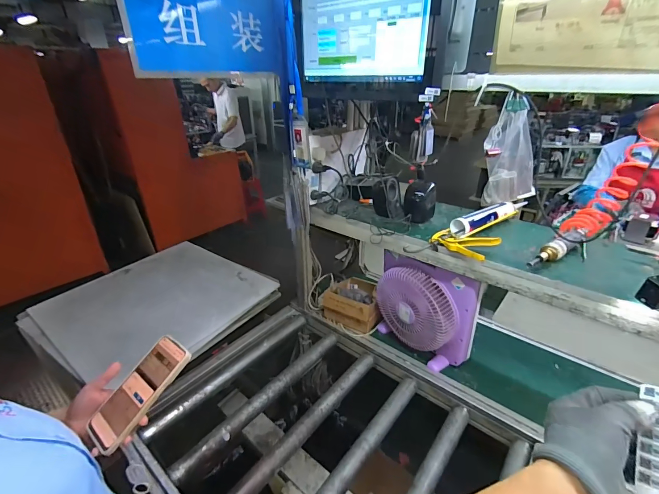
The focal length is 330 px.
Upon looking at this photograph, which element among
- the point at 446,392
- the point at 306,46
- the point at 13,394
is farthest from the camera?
the point at 13,394

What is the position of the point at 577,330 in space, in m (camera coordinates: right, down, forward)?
(0.848, 0.286, 1.137)

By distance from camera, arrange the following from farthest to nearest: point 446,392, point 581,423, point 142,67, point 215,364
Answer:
1. point 215,364
2. point 446,392
3. point 142,67
4. point 581,423

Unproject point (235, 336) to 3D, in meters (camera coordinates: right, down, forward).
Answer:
(-0.326, 0.310, 1.146)

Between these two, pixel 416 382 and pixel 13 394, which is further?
pixel 13 394

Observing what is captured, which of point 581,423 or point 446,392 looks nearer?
point 581,423

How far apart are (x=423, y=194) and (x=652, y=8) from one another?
0.524m

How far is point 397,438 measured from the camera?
61.54 inches

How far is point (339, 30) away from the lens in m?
0.685

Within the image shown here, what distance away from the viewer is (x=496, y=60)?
560 millimetres

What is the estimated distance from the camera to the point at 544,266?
0.735 meters

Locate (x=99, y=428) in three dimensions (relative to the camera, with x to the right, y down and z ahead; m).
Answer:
(-0.327, 0.259, 0.473)

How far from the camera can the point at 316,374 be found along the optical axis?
1395 millimetres

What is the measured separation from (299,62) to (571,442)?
80.3 centimetres

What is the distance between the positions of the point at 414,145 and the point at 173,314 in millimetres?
1156

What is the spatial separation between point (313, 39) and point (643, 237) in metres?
1.237

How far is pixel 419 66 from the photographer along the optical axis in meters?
0.606

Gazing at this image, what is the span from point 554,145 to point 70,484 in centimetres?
296.9

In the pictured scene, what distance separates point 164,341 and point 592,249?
100.4 centimetres

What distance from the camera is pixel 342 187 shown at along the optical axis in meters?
1.073

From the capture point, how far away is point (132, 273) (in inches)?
46.12

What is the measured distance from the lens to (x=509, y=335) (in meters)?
1.097

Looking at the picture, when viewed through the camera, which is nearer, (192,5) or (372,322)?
(192,5)
